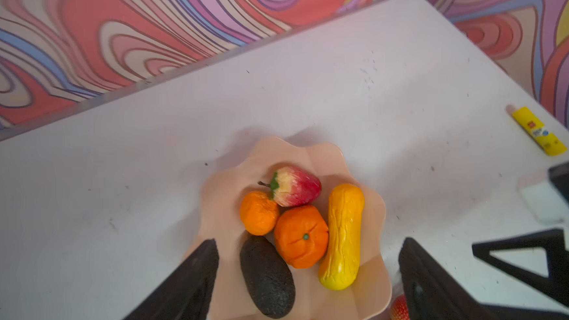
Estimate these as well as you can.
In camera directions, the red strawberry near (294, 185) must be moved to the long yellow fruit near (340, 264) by 5.6 cm right, 8.0 cm down and 3.3 cm back.
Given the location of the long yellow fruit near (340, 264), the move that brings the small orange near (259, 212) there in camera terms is 10.0 cm right, 4.9 cm down and 2.4 cm back.
